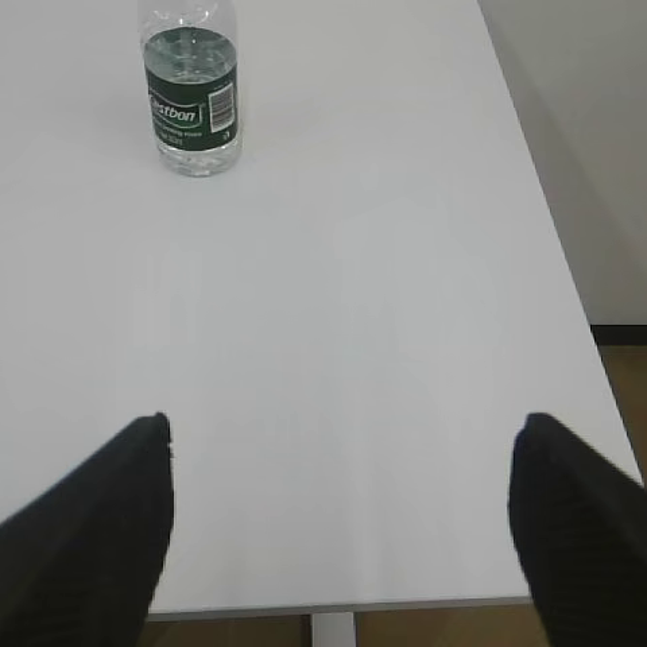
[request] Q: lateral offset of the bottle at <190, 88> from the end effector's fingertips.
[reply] Should be 0.082 m to the left.
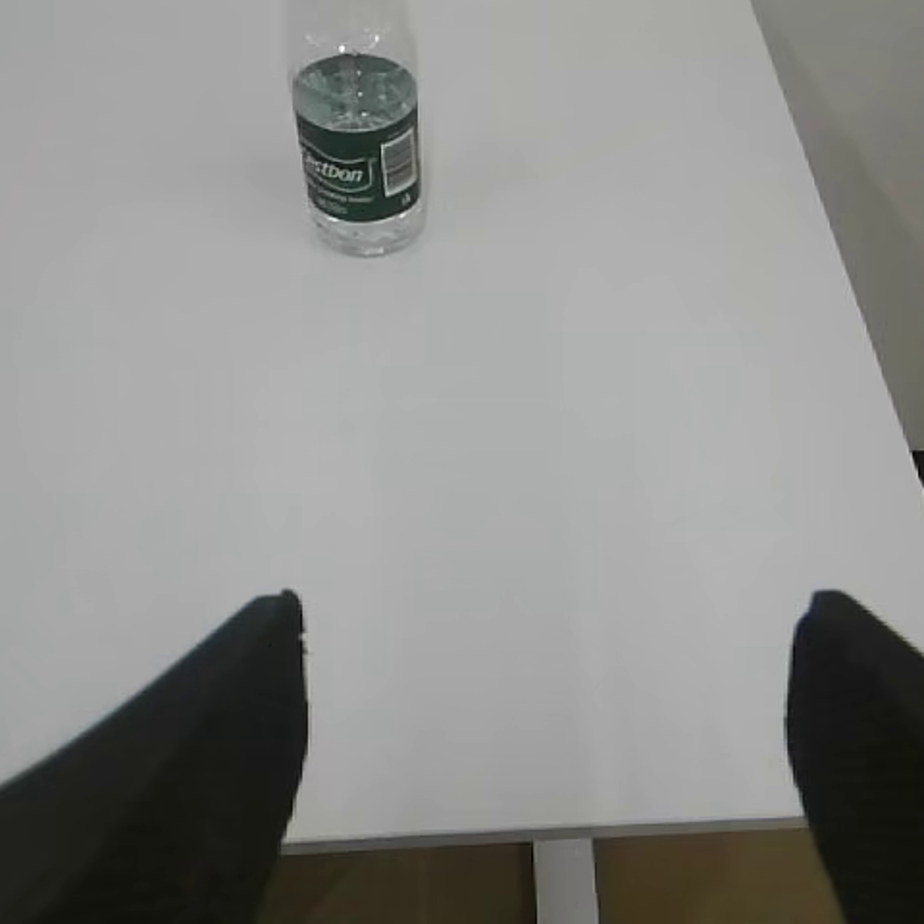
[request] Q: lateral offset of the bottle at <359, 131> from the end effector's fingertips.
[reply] Should be 0.074 m to the left.
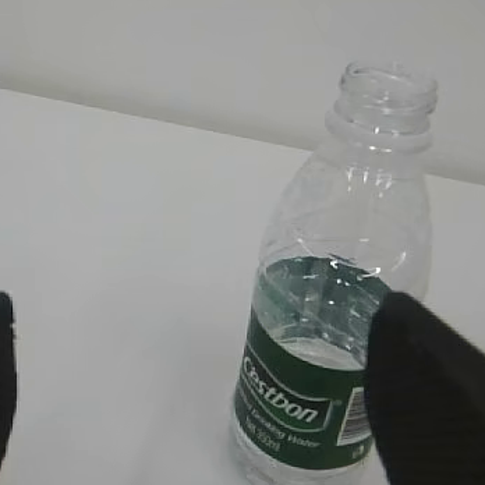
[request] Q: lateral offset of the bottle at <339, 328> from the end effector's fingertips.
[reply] Should be 0.050 m to the right.
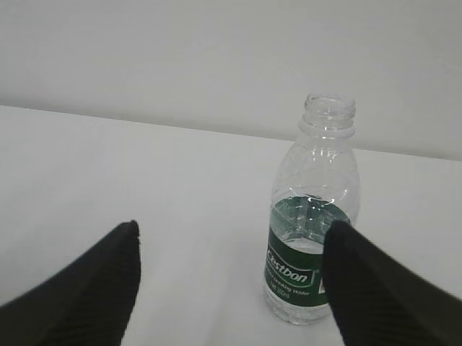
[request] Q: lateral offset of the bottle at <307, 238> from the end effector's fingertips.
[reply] Should be 0.050 m to the right.
